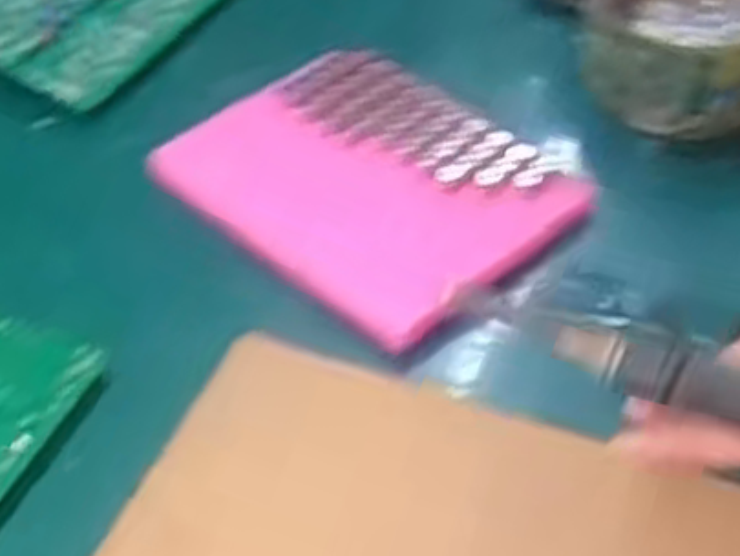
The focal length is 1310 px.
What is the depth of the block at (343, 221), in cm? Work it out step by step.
Endpoints: (145, 164), (594, 207)
Actual size ≈ 17.7 cm
Size in the image = √((594 − 145)² + (207 − 164)²) = 451 px
Distance from the camera = focal length × actual size ÷ size in the image = 1310 × 17.7 ÷ 451 = 51.4 cm
